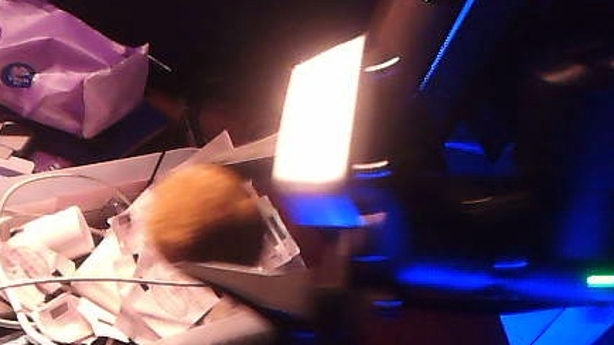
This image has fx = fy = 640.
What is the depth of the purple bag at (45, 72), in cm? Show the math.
Real size ~ 9.5 cm
Edges: (24, 117), (74, 15)
Apparent size = sqrt((74 - 24)**2 + (117 - 15)**2) = 114 px
Depth = focal length * real size / apparent size = 640 * 9.5 / 114 = 53.3 cm
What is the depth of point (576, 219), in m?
0.262
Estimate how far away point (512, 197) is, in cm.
27.9
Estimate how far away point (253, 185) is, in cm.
34.5
